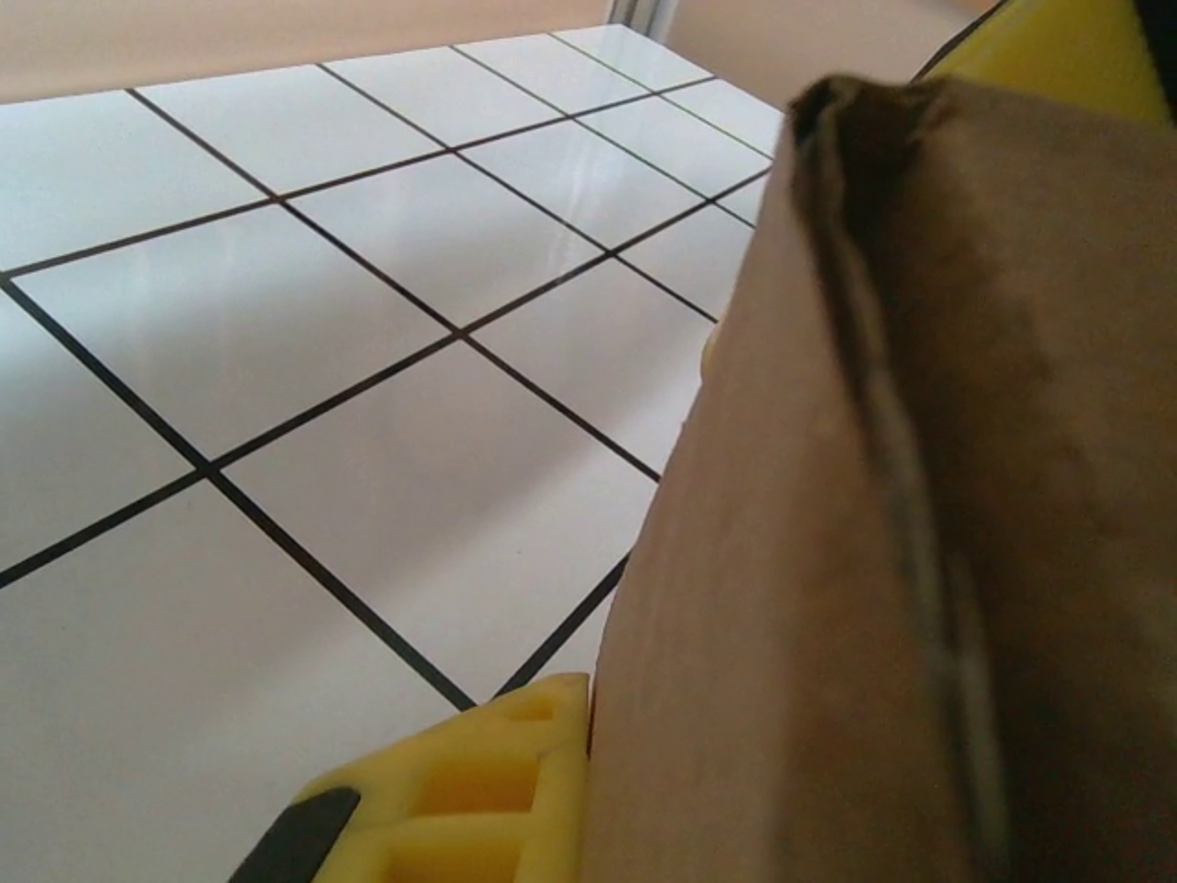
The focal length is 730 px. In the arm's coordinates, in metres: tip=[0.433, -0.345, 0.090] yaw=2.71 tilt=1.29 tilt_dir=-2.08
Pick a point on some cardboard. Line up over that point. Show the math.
Cardboard: at (889, 663)
Spot straight below the gripper: (595, 710)
Gap right in the image ≈ 0.001 m
Gap up in the image ≈ -0.025 m, ignoring height (the point only appears above the landing spot because of the viewpoint)
Image right, in the arm's axes = (cos(yaw), sin(yaw)) = (cos(2.71), sin(2.71)) = (-0.908, 0.418)
Image up, in the arm's axes = (-sin(yaw), cos(yaw)) = (-0.418, -0.908)
Move = gap right * image right + gap up * image up = 0.001 * (-0.908, 0.418) + (-0.025) * (-0.418, -0.908) = (0.010, 0.023) m
Target = tip + move = (0.433, -0.345) + (0.010, 0.023) = (0.443, -0.322) m
Length of the move = sqrt(0.010^2 + 0.023^2) = 0.025 m
Lined up already (within 0.02 m)? 0.025 >= 0.02, so no
